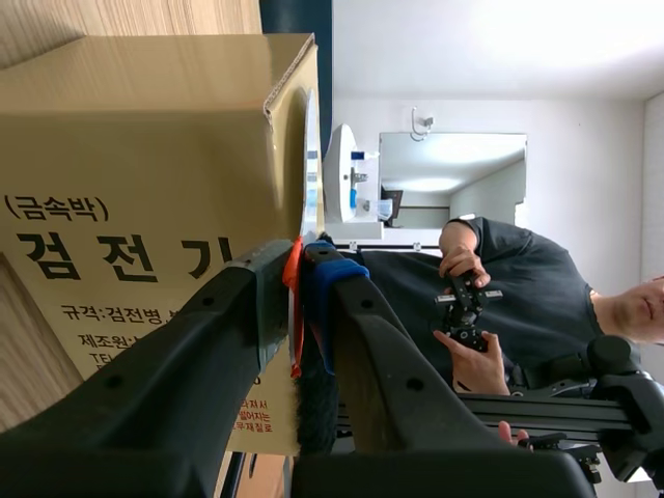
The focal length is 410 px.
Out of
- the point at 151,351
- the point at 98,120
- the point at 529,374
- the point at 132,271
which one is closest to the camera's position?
the point at 151,351

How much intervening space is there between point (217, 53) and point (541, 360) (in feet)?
3.343

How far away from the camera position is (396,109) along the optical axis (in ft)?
8.746

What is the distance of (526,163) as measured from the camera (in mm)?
2554

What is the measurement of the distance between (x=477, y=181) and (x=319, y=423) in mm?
3330

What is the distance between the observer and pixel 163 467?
1.66 inches

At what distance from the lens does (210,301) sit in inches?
3.51

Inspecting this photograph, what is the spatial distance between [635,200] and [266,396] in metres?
2.958

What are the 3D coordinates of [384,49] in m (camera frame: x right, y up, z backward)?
(0.238, 1.021, -2.090)

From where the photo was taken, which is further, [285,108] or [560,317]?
[560,317]

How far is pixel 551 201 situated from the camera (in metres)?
2.530

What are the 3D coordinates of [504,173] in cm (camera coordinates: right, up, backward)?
(115.8, 50.6, -281.7)

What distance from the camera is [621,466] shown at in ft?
2.515

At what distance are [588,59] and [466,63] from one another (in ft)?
1.996

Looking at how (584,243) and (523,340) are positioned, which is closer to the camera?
(523,340)

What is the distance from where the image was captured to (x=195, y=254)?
0.133 m

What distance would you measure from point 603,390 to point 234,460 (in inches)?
30.99

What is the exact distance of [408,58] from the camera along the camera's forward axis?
215.7cm

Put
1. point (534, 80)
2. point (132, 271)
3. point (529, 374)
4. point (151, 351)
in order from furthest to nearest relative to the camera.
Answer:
1. point (534, 80)
2. point (529, 374)
3. point (132, 271)
4. point (151, 351)

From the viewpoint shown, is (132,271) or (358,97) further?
(358,97)

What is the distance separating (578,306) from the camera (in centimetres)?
99.3

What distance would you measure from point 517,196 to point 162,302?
280.1 cm

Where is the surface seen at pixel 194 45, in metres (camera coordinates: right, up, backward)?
(-0.060, 0.083, -0.166)
